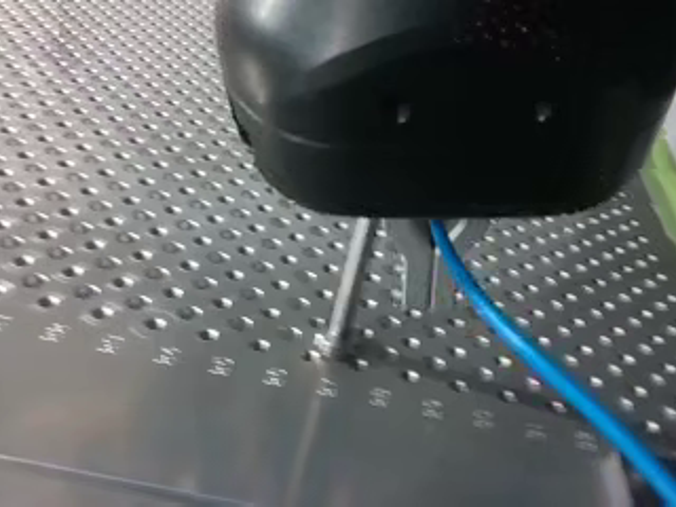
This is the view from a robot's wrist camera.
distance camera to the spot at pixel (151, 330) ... 24.6 cm.
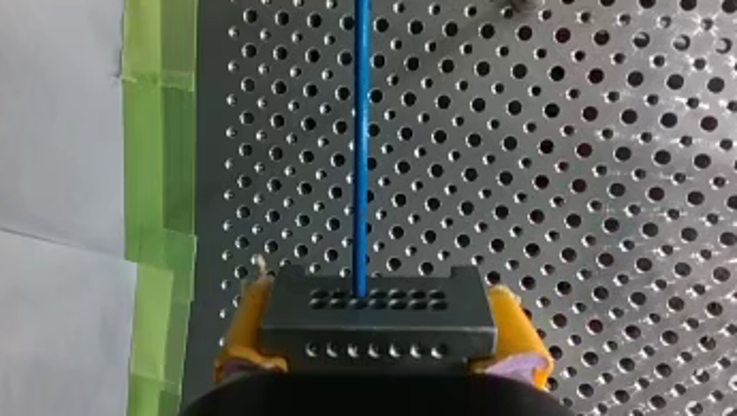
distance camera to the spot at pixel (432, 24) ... 36.4 cm.
